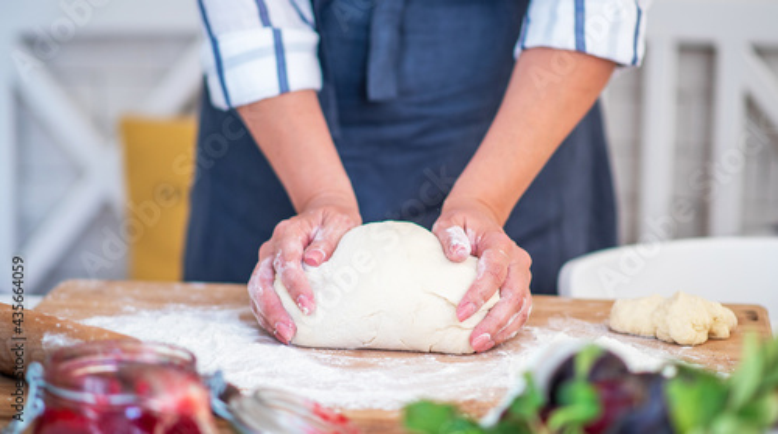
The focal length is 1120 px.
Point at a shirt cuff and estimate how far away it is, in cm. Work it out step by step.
Location: (260, 66)
Endpoints: (206, 75), (316, 55)
Size in the image = sqrt((316 - 206)^2 + (75 - 55)^2) = 112 px
Physical size ≈ 11.6 cm
Depth = focal length * physical size / size in the image = 1120 * 11.6 / 112 = 116.0 cm
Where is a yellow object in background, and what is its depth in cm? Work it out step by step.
Location: (157, 193)
Endpoints: (154, 279), (159, 120)
Size in the image = sqrt((159 - 154)^2 + (279 - 120)^2) = 159 px
Physical size ≈ 30.1 cm
Depth = focal length * physical size / size in the image = 1120 * 30.1 / 159 = 212.0 cm
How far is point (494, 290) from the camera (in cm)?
99.0
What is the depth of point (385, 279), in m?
1.005
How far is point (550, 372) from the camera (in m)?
0.688
